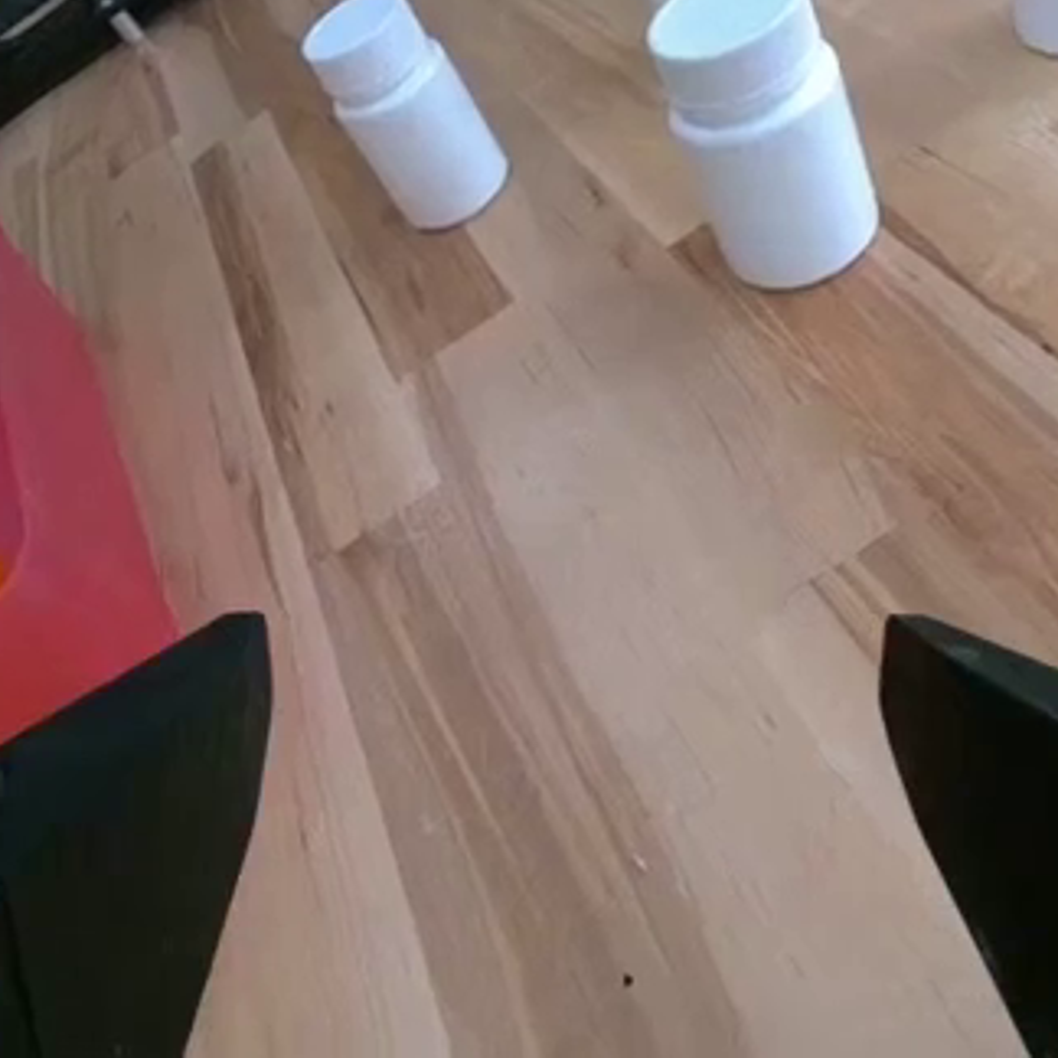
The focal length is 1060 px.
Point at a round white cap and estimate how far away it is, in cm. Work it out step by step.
Position in the image: (367, 40)
Opposite edges: (316, 76), (413, 16)
Apparent span = sqrt((413 - 316)^2 + (76 - 16)^2) = 114 px
Actual span: about 3.4 cm
Depth = focal length * actual span / apparent span = 1060 * 3.4 / 114 = 31.6 cm
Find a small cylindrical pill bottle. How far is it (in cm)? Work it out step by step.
Position in the image: (746, 60)
Opposite edges: (690, 156), (845, 94)
Apparent span = sqrt((845 - 690)^2 + (156 - 94)^2) = 167 px
Actual span: about 3.6 cm
Depth = focal length * actual span / apparent span = 1060 * 3.6 / 167 = 22.9 cm
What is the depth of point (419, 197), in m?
0.353
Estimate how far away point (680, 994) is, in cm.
18.3
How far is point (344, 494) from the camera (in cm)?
30.3
